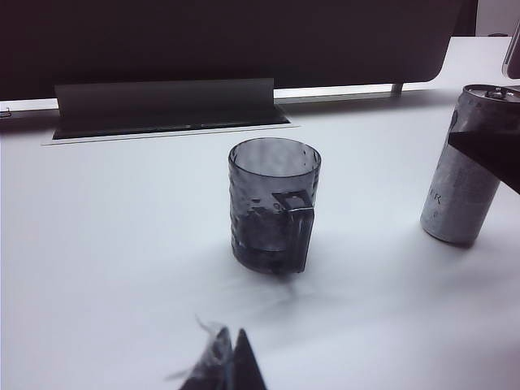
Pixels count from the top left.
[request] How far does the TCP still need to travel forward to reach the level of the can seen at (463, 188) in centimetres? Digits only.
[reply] 23.9
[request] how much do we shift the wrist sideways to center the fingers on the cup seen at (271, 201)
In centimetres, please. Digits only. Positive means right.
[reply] +1.1
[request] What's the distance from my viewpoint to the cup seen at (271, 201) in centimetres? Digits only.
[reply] 28.1
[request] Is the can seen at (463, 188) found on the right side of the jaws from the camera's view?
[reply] Yes
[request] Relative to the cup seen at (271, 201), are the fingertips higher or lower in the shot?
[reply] Lower
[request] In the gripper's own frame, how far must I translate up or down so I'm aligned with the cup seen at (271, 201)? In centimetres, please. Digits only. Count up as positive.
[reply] -6.1
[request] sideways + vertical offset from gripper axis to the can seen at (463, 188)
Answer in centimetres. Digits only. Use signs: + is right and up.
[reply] [+18.8, -8.0]
